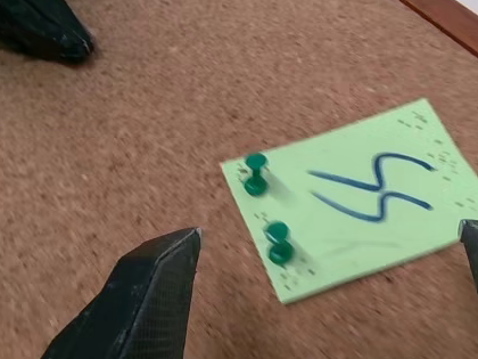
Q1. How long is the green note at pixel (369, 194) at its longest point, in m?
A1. Around 0.076 m

